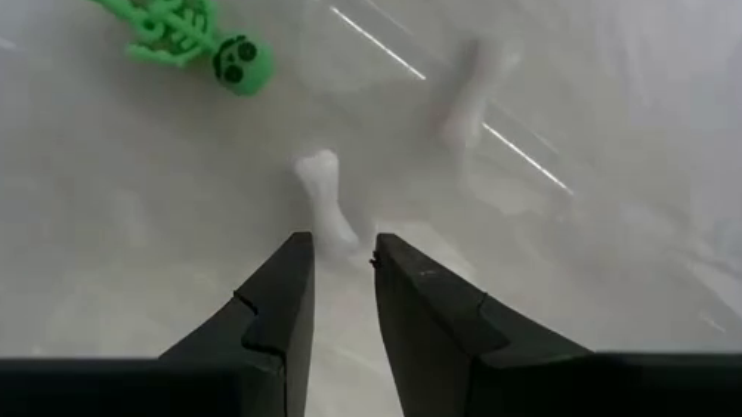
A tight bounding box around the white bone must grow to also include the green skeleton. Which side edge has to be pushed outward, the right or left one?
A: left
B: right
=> A
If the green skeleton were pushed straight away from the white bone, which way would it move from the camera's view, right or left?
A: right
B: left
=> B
